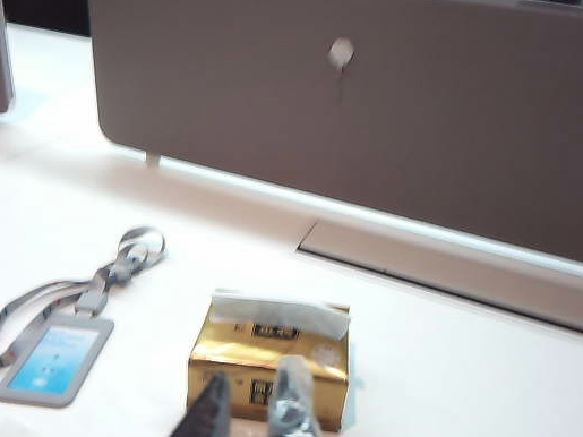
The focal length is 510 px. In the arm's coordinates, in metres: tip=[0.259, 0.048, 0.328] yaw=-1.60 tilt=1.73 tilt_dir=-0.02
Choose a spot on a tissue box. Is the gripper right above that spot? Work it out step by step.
Tissue box: pixel (269, 359)
Spot straight below the gripper: below the picture
Offset right in the picture ≈ 0.000 m
Offset up in the picture ≈ 0.265 m
Picture right, in the arm's axes = (cos(yaw), sin(yaw)) = (cos(-1.60), sin(-1.60)) = (-0.029, -1.000)
Picture up, in the arm's axes = (-sin(yaw), cos(yaw)) = (1.000, -0.029)
Move = offset right × picture right + offset up × picture up = 0.000 × (-0.029, -1.000) + 0.265 × (1.000, -0.029) = (0.265, -0.008) m
New position = tip + move = (0.259, 0.048) + (0.265, -0.008) = (0.524, 0.040) m
Distance to move = √(0.265² + (-0.008)²) = 0.265 m
Lined up (within 0.02 m)? 0.265 ≥ 0.02, so no
